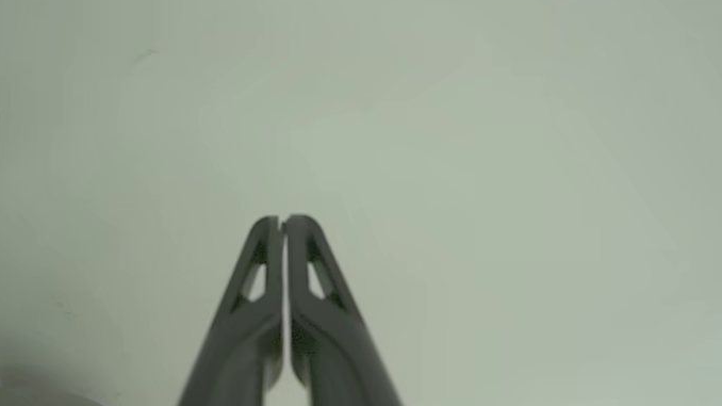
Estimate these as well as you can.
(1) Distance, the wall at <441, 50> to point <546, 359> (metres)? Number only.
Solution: 0.525
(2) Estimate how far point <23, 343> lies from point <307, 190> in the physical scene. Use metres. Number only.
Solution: 0.501
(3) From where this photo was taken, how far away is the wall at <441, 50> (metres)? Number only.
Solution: 0.558
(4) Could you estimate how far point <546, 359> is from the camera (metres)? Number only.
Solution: 0.843
